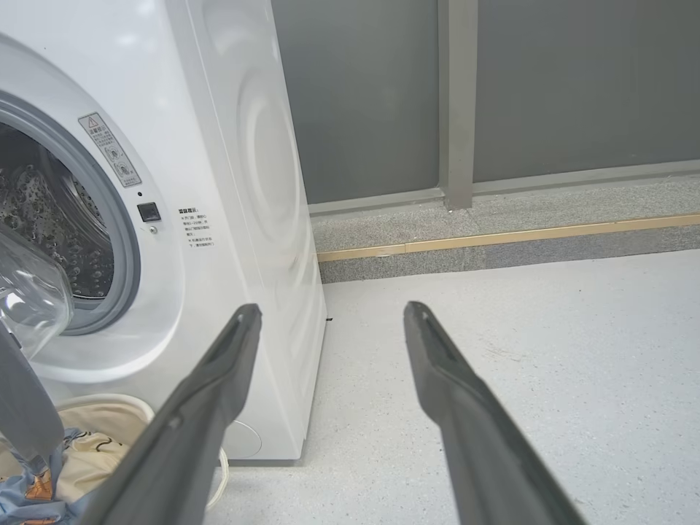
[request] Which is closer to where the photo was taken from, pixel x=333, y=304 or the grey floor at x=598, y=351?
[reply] The grey floor at x=598, y=351
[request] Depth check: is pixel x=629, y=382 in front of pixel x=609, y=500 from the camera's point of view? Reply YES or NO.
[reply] NO
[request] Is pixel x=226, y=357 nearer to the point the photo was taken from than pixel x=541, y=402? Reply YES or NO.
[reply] YES
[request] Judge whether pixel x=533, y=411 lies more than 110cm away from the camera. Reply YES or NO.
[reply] NO
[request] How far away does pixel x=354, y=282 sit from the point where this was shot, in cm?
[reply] 122.8cm
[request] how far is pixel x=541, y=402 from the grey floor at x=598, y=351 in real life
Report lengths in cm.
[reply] 22.7cm
